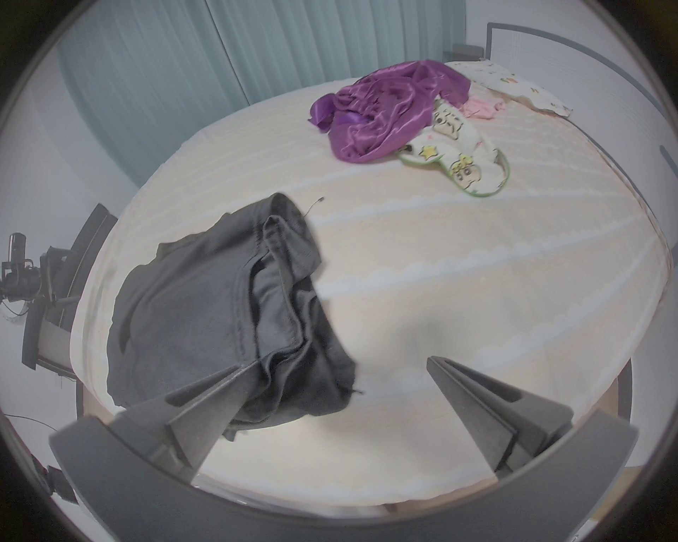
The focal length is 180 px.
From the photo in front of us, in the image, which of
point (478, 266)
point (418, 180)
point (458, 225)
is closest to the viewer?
point (478, 266)

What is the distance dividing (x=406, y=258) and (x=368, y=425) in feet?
0.410

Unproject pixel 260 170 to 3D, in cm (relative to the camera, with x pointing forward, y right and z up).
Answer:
(26.8, -12.9, 16.9)

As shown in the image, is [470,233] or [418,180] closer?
[470,233]

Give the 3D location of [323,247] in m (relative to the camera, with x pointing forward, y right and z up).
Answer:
(0.166, -0.013, 0.022)

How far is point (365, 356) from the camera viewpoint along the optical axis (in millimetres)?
115

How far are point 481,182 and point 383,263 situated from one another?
0.542ft

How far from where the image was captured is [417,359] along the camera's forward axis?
0.355 feet

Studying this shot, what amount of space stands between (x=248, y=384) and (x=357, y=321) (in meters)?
0.081

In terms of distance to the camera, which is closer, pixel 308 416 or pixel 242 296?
pixel 308 416

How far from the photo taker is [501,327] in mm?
103

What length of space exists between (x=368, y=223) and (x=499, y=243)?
12.9 centimetres

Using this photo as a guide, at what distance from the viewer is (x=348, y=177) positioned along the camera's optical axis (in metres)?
0.211

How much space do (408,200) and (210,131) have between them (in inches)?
43.58

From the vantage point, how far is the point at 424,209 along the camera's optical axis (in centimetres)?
16.8

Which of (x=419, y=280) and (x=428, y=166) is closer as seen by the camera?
(x=419, y=280)

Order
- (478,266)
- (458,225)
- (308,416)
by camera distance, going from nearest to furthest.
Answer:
(308,416) → (478,266) → (458,225)

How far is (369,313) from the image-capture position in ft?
0.426

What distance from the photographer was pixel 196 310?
13.8 cm

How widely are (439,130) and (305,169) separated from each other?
0.183 m

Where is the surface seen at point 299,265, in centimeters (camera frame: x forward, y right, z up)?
(14.6, -3.2, 0.5)

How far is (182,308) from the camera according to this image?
14.0 cm

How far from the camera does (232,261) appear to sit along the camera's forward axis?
0.157 meters
